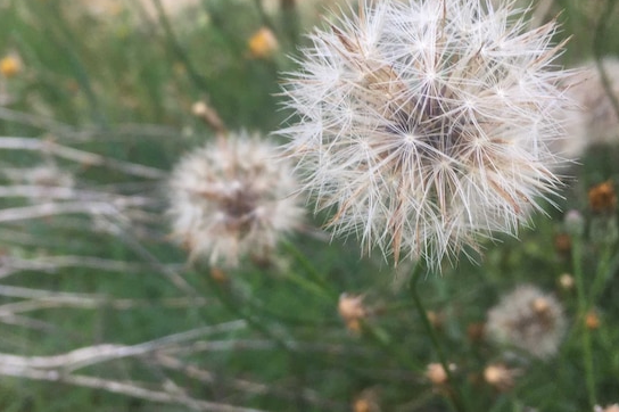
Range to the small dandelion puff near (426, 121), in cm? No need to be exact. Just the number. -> 14
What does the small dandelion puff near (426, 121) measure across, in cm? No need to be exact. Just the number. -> 4
